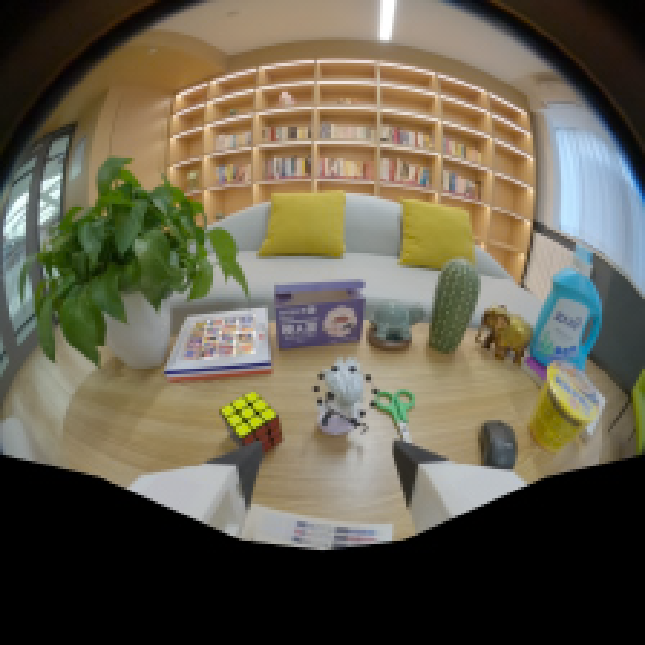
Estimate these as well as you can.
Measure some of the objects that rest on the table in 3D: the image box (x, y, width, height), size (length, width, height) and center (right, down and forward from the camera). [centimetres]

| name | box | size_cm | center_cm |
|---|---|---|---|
| rubik's cube | [219, 392, 63, 60] | [5.8, 5.4, 6.1] | [-8.7, 13.5, 28.6] |
| white figurine | [317, 357, 54, 78] | [5.9, 3.2, 10.8] | [2.4, 10.2, 30.0] |

